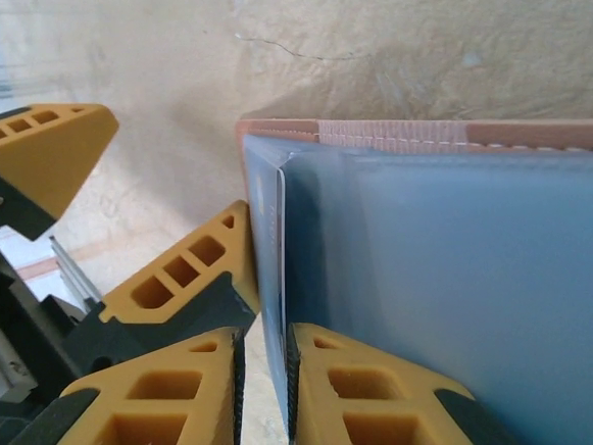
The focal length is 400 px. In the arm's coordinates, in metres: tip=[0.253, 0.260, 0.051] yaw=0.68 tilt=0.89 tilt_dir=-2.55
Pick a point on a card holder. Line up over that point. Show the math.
Card holder: at (400, 134)
Spot straight below the gripper: (376, 278)
Gap right in the picture ≈ 0.007 m
Gap up in the picture ≈ 0.046 m
Picture right, in the arm's axes = (cos(yaw), sin(yaw)) = (cos(0.68), sin(0.68)) = (0.778, 0.629)
Picture up, in the arm's axes = (-sin(yaw), cos(yaw)) = (-0.629, 0.778)
Move = gap right × picture right + gap up × picture up = 0.007 × (0.778, 0.629) + 0.046 × (-0.629, 0.778) = (-0.023, 0.040) m
Goal = tip + move = (0.253, 0.260) + (-0.023, 0.040) = (0.230, 0.300) m
Distance to move = √((-0.023)² + 0.040²) = 0.046 m
Lined up already (within 0.02 m)? 0.046 ≥ 0.02, so no
